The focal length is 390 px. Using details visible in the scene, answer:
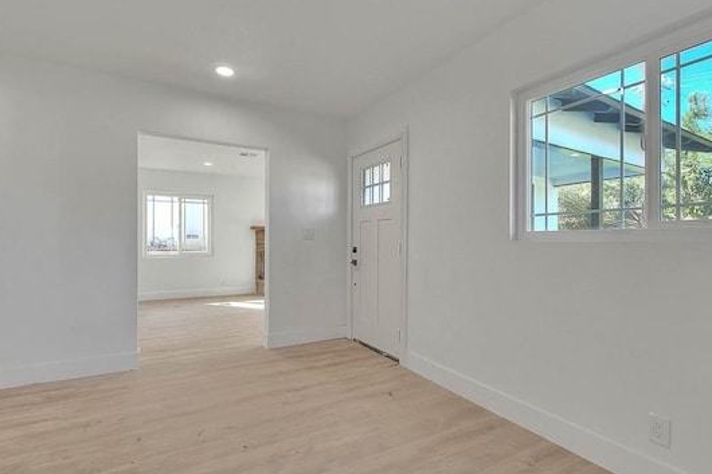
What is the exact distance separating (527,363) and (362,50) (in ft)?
8.08

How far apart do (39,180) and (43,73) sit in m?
0.86

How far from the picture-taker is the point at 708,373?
155 centimetres

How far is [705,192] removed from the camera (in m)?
1.62

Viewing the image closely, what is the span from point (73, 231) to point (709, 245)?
13.8 feet

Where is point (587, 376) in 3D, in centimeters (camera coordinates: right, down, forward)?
(124, 75, 202)

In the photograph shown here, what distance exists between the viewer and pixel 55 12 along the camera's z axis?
2491 mm

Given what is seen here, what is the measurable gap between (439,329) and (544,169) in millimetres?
1467

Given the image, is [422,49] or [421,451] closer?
[421,451]

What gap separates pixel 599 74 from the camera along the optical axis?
2.02 m

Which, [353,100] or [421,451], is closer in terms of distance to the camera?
[421,451]

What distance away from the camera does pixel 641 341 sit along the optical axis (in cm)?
178

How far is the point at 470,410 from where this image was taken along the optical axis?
261cm

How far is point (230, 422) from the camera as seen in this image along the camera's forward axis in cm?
253

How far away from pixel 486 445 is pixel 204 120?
3611 millimetres

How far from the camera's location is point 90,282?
341cm

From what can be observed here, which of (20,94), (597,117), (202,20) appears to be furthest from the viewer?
(20,94)

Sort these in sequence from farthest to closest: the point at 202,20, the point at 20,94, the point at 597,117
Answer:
the point at 20,94 → the point at 202,20 → the point at 597,117

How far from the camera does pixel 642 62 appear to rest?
184 centimetres

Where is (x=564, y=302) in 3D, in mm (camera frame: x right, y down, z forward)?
(1183, 371, 2124)

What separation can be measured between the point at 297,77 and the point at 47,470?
3063 millimetres

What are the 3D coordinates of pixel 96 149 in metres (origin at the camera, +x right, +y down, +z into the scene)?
(-2.20, -0.75, 3.41)

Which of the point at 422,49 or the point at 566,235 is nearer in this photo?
the point at 566,235
